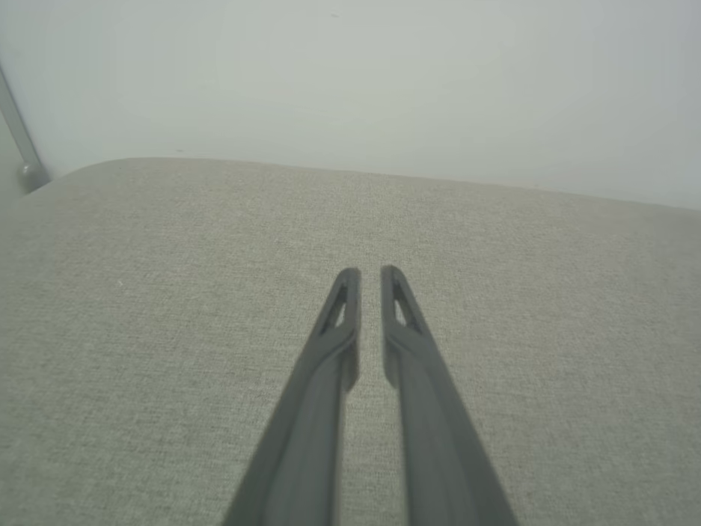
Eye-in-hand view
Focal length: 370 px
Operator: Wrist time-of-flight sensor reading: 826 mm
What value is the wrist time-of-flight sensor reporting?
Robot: The wrist time-of-flight sensor reads 826 mm.
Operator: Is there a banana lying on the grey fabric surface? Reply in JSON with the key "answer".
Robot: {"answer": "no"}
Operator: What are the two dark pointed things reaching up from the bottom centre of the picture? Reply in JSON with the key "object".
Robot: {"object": "gripper fingers"}
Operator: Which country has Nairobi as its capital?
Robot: Kenya
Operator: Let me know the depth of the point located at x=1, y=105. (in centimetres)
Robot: 65.1
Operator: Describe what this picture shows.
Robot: Two grey gripper fingers point towards an empty grey fabric-like surface with a pale wall behind it.
